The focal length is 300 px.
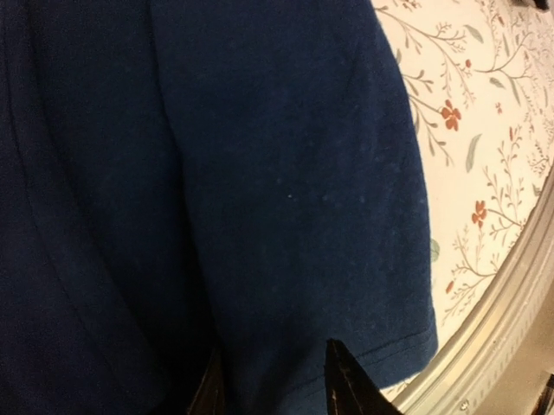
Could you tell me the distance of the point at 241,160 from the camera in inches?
3.49

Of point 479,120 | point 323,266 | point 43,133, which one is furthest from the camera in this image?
point 479,120

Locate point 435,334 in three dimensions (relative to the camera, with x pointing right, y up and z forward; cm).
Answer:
(8.8, -7.2, 13.5)

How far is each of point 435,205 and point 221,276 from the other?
10.8cm

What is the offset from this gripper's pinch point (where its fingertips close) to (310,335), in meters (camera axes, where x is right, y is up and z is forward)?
(0.013, 0.004, 0.007)

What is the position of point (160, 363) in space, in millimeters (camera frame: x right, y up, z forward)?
(-39, -55, 87)

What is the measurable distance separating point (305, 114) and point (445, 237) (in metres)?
0.101

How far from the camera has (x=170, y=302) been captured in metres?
0.088

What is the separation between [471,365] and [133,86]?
0.862 feet

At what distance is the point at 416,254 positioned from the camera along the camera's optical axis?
0.371 ft

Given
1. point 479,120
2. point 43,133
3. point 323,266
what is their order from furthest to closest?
point 479,120 → point 323,266 → point 43,133

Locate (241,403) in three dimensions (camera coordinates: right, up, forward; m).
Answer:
(-0.012, -0.076, 0.094)

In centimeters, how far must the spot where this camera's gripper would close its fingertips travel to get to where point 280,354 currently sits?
0.5

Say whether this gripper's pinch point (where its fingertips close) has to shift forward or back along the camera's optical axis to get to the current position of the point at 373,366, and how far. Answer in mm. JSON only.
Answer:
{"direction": "forward", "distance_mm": 20}

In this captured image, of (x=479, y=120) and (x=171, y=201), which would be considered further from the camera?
(x=479, y=120)

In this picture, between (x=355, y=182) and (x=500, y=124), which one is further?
(x=500, y=124)

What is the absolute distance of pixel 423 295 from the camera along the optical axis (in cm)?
11.7

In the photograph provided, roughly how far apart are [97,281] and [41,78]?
0.217 ft

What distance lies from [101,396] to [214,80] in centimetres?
11.4

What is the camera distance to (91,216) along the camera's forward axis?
0.252 ft

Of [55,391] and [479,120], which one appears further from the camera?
[479,120]

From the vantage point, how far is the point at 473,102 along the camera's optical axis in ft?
0.475

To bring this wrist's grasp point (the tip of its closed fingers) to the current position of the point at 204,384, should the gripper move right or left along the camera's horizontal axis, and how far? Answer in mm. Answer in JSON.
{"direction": "left", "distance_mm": 19}

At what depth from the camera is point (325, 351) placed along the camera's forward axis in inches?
4.08

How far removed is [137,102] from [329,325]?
10.1 centimetres

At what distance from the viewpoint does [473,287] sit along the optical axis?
154mm

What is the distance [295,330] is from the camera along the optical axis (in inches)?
3.87
